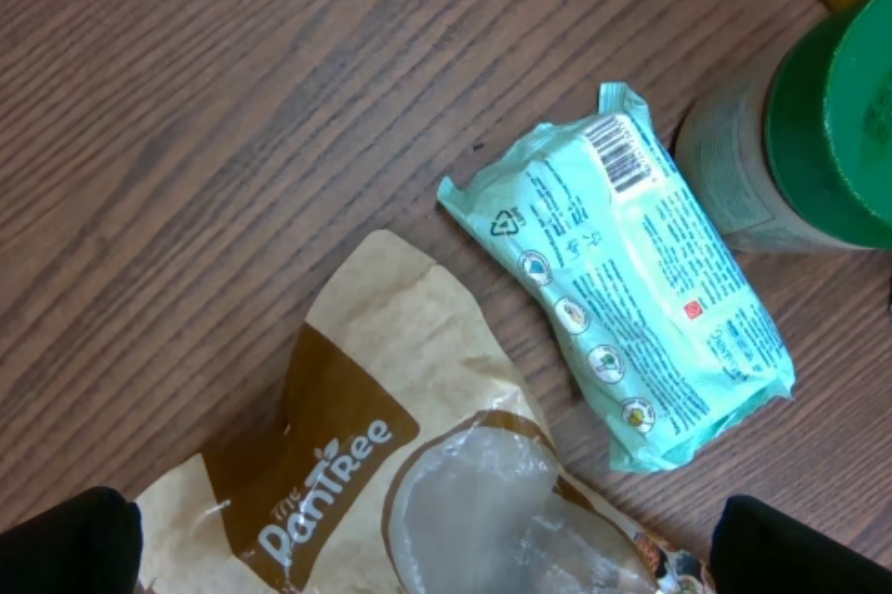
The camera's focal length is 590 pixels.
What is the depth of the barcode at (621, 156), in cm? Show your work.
True size ~ 2.5 cm
Edge pixels: (603, 120), (636, 185)
Size in pixels = sqrt((636 - 603)**2 + (185 - 120)**2) = 73 px
Depth = focal length * true size / size in pixels = 590 * 2.5 / 73 = 20.2 cm
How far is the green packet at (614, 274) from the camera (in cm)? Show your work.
True size ~ 12.2 cm
Edge pixels: (532, 134), (711, 438)
Size in pixels = sqrt((711 - 532)**2 + (438 - 134)**2) = 353 px
Depth = focal length * true size / size in pixels = 590 * 12.2 / 353 = 20.4 cm
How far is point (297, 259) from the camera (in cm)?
22.3
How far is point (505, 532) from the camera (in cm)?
21.1
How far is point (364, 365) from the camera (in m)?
0.194
